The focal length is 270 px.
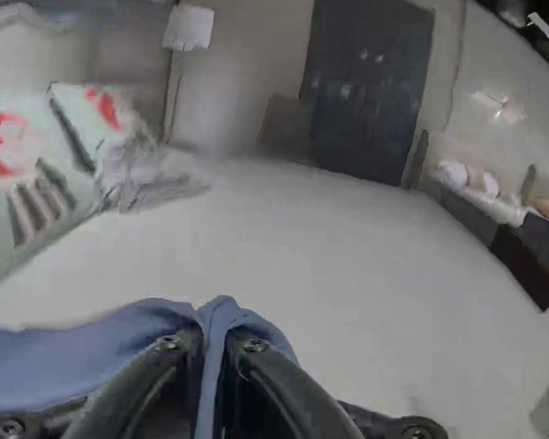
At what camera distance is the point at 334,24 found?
2291mm

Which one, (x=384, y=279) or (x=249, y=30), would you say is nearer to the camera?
(x=384, y=279)

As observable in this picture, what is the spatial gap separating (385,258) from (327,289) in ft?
0.835

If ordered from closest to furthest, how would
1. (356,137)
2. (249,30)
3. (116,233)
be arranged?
(116,233) < (249,30) < (356,137)

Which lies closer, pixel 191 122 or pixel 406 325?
pixel 406 325

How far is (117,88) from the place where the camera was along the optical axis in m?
0.906

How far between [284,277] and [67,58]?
4.300 feet

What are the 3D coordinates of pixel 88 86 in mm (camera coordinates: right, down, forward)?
(-650, -494, 722)

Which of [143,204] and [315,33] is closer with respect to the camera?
[143,204]

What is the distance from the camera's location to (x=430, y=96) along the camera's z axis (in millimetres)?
2642

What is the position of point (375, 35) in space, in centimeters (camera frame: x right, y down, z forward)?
(117.8, -192.7, 234.6)

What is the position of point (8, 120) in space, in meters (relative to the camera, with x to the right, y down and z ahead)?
(-0.561, -0.222, 0.348)

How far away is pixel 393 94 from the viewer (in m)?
2.640

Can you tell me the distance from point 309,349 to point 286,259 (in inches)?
9.32

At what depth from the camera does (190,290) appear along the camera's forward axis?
43.8 cm

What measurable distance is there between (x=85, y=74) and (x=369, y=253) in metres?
1.475

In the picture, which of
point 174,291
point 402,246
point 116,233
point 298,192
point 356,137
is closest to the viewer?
point 174,291

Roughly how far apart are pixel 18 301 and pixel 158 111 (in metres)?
2.391

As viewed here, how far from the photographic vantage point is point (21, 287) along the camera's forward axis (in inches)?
12.01

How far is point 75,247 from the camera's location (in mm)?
440

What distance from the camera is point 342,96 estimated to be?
104.14 inches

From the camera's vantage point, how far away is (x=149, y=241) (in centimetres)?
53.3

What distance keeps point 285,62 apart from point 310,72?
27.8 centimetres
